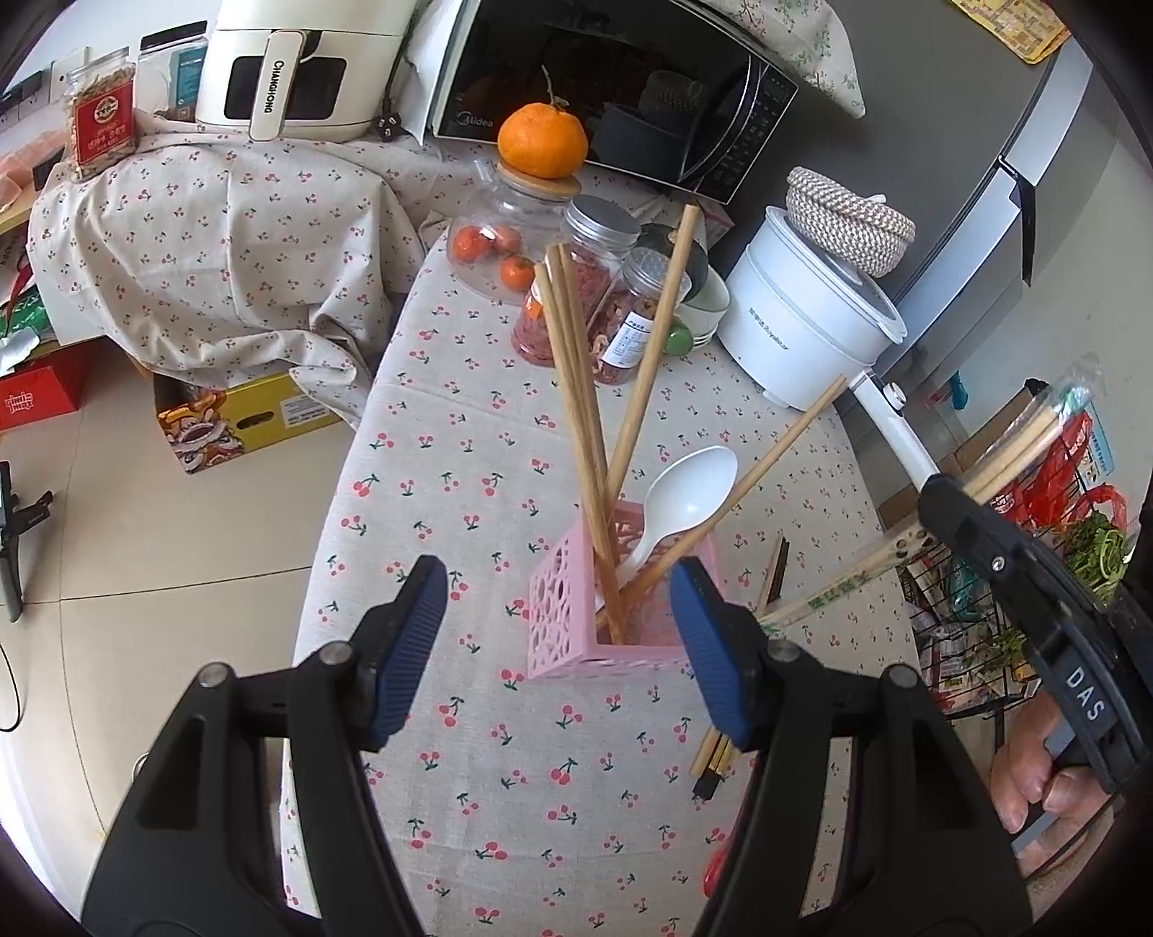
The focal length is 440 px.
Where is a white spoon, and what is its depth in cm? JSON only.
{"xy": [683, 491], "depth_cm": 20.3}
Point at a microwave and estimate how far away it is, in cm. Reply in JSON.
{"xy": [613, 94], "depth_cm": 37.6}
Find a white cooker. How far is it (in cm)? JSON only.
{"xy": [806, 323], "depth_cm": 41.5}
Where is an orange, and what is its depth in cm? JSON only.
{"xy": [539, 137], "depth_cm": 30.5}
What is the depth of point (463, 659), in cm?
23.2
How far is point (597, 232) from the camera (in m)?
0.286
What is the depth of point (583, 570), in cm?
18.3
